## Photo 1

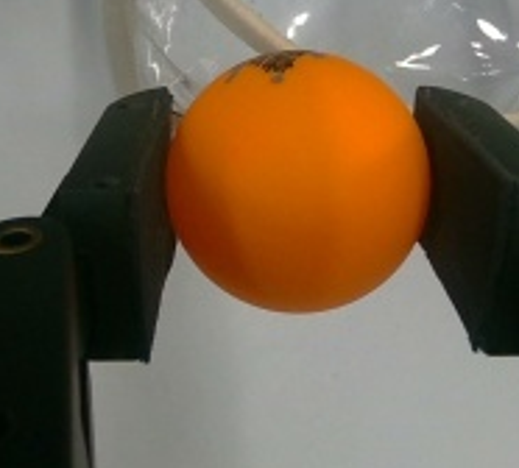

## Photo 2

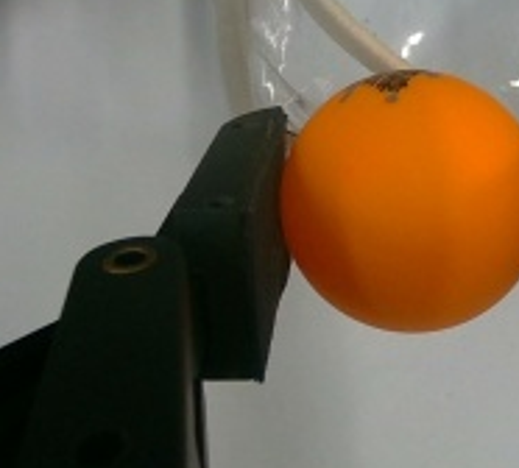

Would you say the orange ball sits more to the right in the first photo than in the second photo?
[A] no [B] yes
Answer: A
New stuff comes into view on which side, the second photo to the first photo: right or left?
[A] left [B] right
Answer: B
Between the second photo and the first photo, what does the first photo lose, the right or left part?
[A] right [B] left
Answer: B
